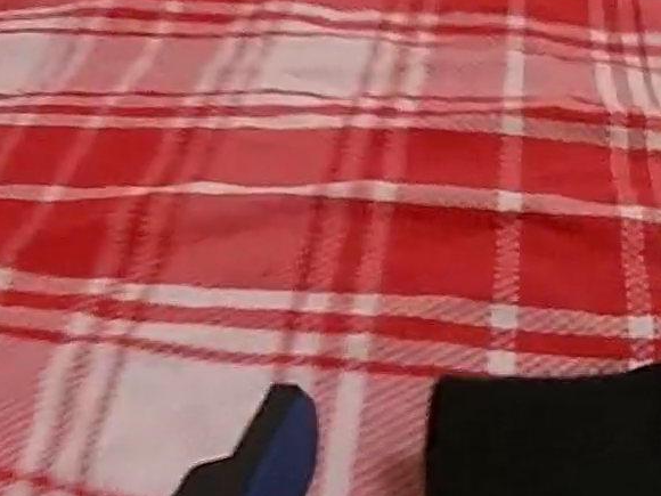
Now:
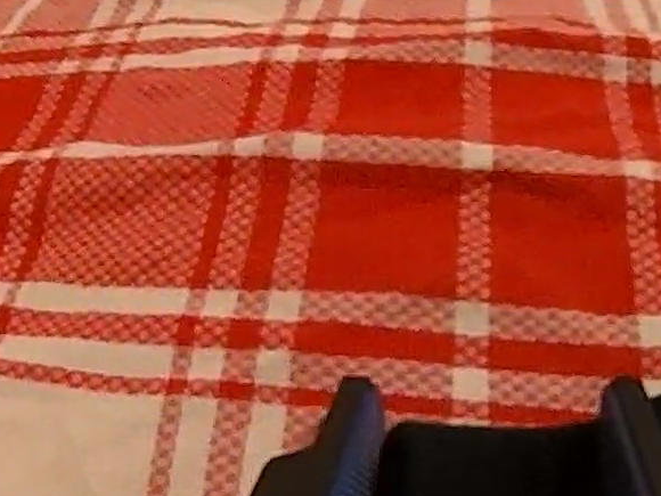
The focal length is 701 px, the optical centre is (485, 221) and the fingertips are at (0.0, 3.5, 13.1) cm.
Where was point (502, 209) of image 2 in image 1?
[528, 239]
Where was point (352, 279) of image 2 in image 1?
[416, 287]
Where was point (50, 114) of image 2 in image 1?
[169, 159]
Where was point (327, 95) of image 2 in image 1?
[396, 154]
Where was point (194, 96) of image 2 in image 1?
[290, 151]
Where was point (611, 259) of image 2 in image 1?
[609, 276]
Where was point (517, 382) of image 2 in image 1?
[536, 361]
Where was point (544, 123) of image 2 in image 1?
[561, 178]
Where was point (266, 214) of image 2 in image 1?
[351, 240]
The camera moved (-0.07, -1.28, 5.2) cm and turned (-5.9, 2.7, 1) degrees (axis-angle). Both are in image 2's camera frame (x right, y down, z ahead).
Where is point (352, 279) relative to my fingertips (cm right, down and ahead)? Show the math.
Same point in image 1: (416, 287)
Lens distortion: small
With the camera's turn undone = (416, 287) rotated by (5.9, -2.7, -1) degrees = (383, 216)
Disparity in y = 216 − 279 = -63 px
Pixels from centre = 216 − 221 = -5 px
Depth = (focal length × move down − pixels from centre × move ahead) ÷ disparity = (701 × (-1.28) − (-5) × 5.2) ÷ (-63) = (-897.28 − (-26)) ÷ (-63) = -871.28 ÷ (-63) = 13.8 cm
Right of the camera = (x − centre x) × depth ÷ focal length = (352 − 485) × 13.8 ÷ 701 = -2.6 cm
Down from the camera = (y − centre y) × depth ÷ focal length = (279 − 221) × 13.8 ÷ 701 = 1.1 cm
Offset = (right, down, depth) − fingertips = (-2.6, 1.1, 13.8) − (0.0, 3.5, 13.1) = (-2.6, -2.4, 0.7) cm
Would the fingertips close on that exact spot? no
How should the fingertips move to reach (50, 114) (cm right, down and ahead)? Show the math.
Same point in image 1: (169, 159)
Lens distortion: too large to triangulate
Depth by eye ≈ 16.3 cm
Right of the camera ≈ -11.9 cm
Down from the camera ≈ -2.9 cm
Offset = (right, down, depth) − fingertips = (-11.9, -2.9, 16.3) − (0.0, 3.5, 13.1) = (-11.9, -6.4, 3.2) cm
Would the fingertips close on that exact spot? no
